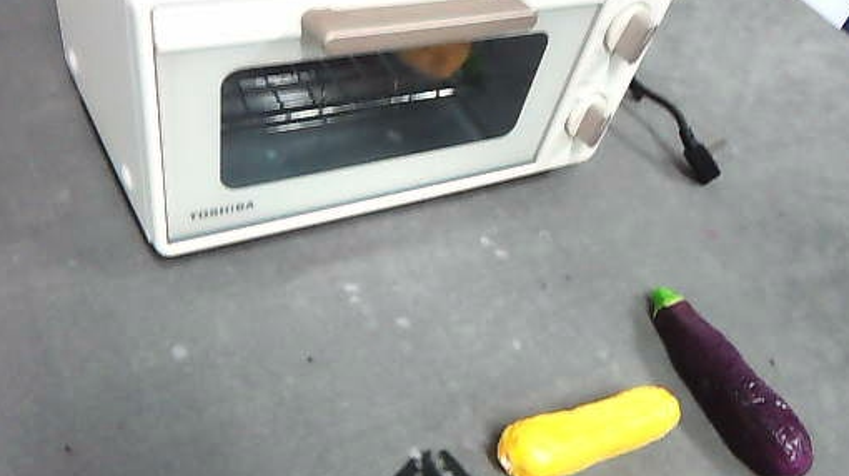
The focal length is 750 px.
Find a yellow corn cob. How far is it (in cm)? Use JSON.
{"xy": [586, 435], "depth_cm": 45.2}
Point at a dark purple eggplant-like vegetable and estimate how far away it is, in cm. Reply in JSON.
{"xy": [731, 385], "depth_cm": 51.2}
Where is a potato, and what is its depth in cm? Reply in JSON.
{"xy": [435, 60], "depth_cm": 46.8}
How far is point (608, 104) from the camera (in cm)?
57.9
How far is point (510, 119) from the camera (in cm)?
55.1
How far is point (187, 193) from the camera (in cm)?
45.1
